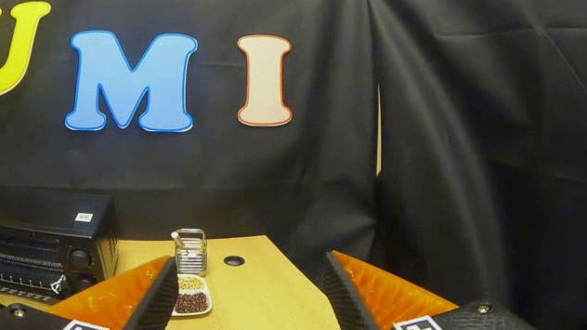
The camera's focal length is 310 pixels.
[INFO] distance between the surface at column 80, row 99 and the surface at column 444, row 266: 1.137 meters.
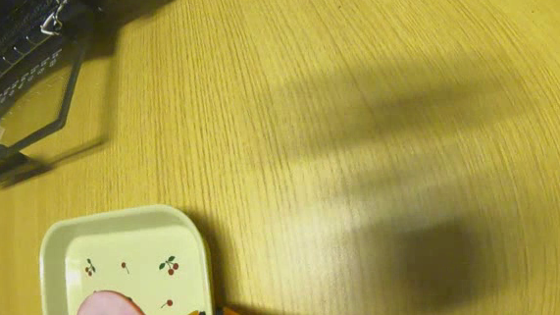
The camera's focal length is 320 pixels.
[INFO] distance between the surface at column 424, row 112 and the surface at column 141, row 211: 0.157 meters.
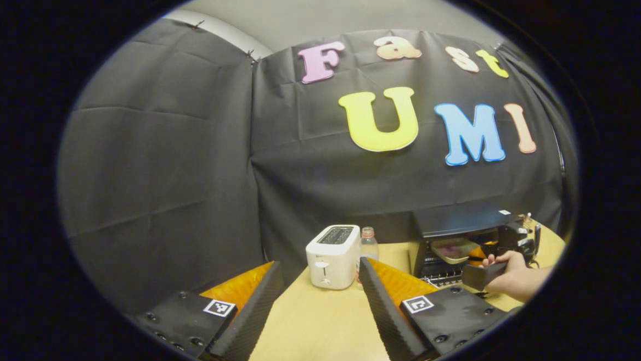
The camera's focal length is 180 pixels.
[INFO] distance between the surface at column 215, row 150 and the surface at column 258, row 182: 0.289 meters.
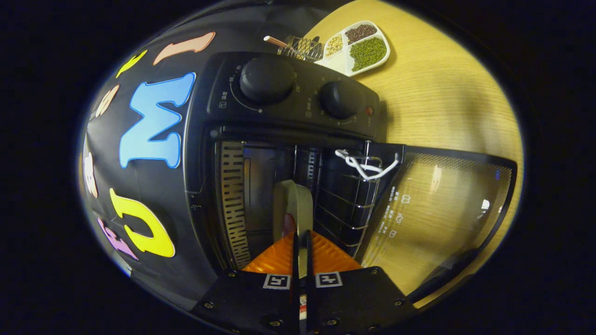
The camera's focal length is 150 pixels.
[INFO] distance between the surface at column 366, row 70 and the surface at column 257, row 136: 0.187 meters.
